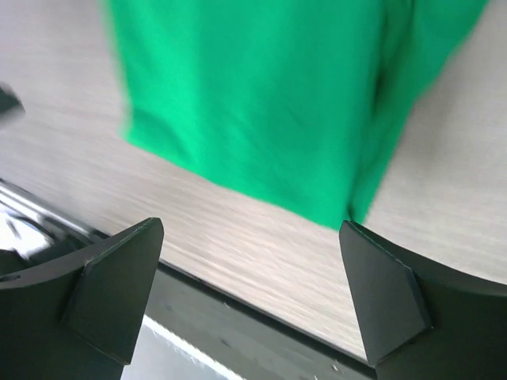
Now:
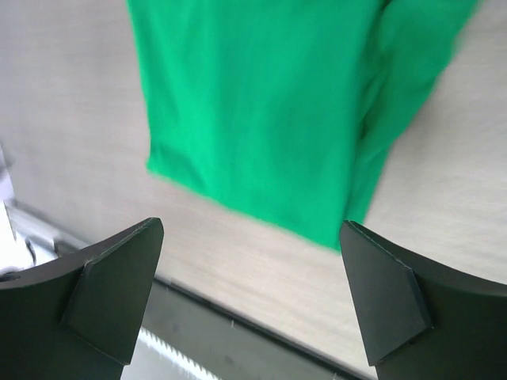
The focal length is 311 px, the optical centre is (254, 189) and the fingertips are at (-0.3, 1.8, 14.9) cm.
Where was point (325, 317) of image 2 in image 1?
[325, 301]
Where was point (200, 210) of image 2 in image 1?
[190, 185]
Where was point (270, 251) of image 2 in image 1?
[267, 231]
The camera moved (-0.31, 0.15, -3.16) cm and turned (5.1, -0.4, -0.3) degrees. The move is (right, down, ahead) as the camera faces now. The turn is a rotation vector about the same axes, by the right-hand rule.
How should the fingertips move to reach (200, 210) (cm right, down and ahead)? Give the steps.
Same point in image 1: (190, 185)
Lens distortion: small
Corrected for the turn = (190, 185) rotated by (-5.1, 0.4, 0.3) degrees = (192, 212)
Shift in x = 192 - 200 = -8 px, too small to triangulate
Depth by eye ≈ 33.2 cm
Right of the camera = (x - centre x) × depth / focal length = (200 - 254) × 33.2 / 311 = -5.8 cm
Down from the camera = (y - centre y) × depth / focal length = (210 - 189) × 33.2 / 311 = 2.2 cm
Offset = (right, down, depth) - fingertips = (-5.8, 2.2, 33.2) - (-0.3, 1.8, 14.9) = (-5.5, 0.4, 18.3) cm
Between the fingers? no
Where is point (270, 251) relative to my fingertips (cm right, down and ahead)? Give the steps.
Same point in image 1: (267, 231)
Lens distortion: small
Corrected for the turn = (267, 231) rotated by (-5.1, 0.4, 0.3) degrees = (269, 260)
Shift in y = 260 - 251 = 9 px, too small to triangulate
Depth by eye ≈ 29.6 cm
Right of the camera = (x - centre x) × depth / focal length = (270 - 254) × 29.6 / 311 = 1.5 cm
Down from the camera = (y - centre y) × depth / focal length = (251 - 189) × 29.6 / 311 = 5.9 cm
Offset = (right, down, depth) - fingertips = (1.5, 5.9, 29.6) - (-0.3, 1.8, 14.9) = (1.8, 4.1, 14.7) cm
Between the fingers? no
